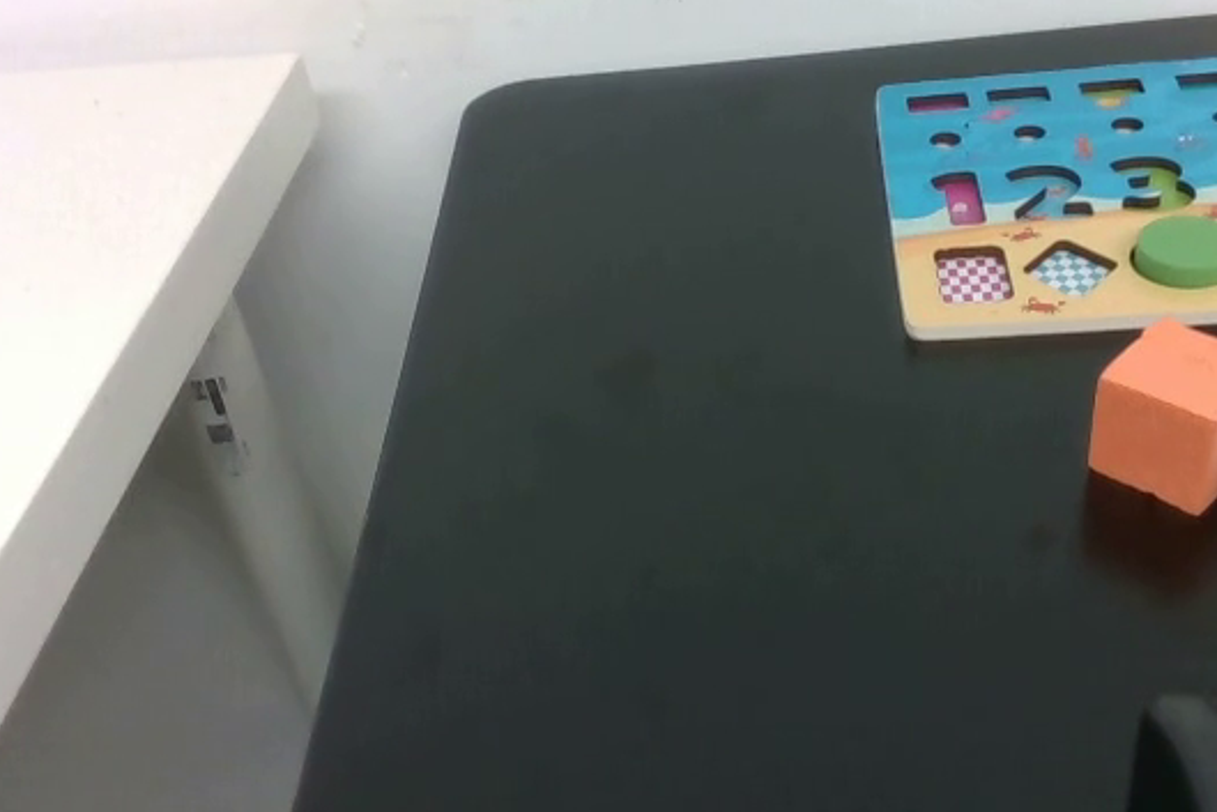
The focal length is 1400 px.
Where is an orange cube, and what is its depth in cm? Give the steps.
Location: (1185, 394)
Edge pixels: (1147, 491), (1209, 337)
Size in the image = √((1209 - 1147)² + (491 - 337)²) = 166 px
Actual size ≈ 4.7 cm
Depth = focal length × actual size / size in the image = 1400 × 4.7 / 166 = 39.6 cm
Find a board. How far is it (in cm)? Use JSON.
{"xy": [1027, 180], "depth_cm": 53.1}
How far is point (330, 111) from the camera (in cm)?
66.6
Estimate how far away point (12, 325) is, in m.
0.484
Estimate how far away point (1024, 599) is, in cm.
37.1
